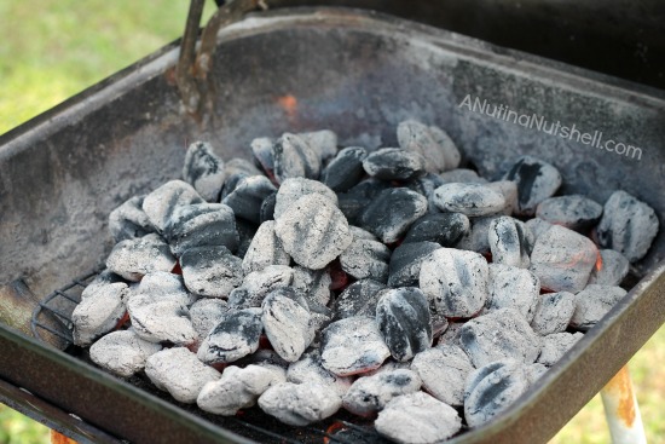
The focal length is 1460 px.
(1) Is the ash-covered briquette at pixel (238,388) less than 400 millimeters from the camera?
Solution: No
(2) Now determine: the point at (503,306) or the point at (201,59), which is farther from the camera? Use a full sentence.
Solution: Of the point at (503,306) and the point at (201,59), the one sitting further away is the point at (201,59).
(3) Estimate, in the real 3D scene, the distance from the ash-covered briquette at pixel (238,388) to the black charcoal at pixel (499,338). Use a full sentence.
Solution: The straight-line distance between the ash-covered briquette at pixel (238,388) and the black charcoal at pixel (499,338) is 175 millimeters.
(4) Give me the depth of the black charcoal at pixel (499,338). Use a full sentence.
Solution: In camera coordinates, the black charcoal at pixel (499,338) has a depth of 957 millimeters.
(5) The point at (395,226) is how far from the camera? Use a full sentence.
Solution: Seen from the camera, the point at (395,226) lies at a depth of 1063 millimeters.
